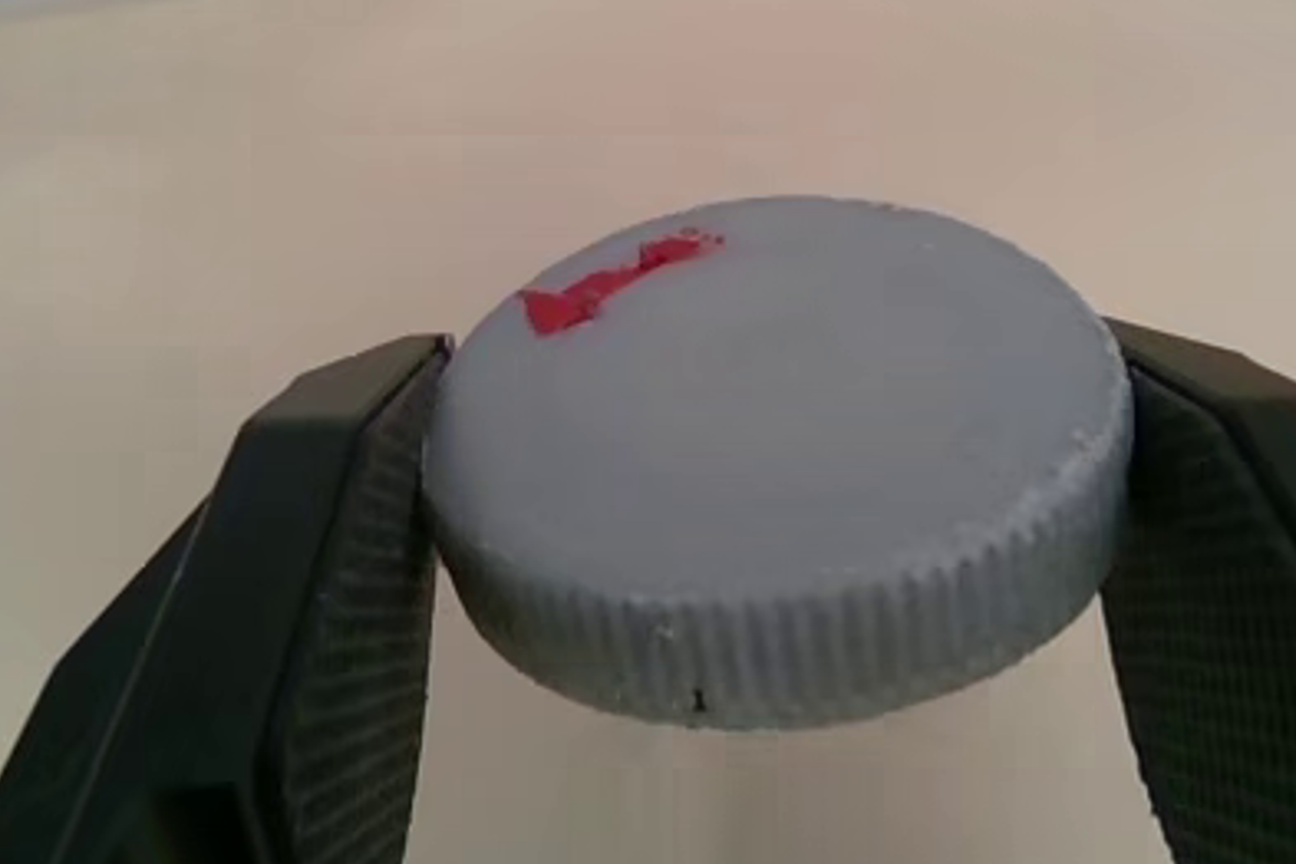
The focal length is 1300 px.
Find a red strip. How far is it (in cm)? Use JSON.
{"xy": [552, 311], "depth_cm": 10.0}
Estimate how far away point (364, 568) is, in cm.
7.3
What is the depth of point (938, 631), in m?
0.072
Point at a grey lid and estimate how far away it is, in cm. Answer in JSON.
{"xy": [793, 473], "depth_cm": 8.0}
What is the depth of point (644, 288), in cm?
10.1
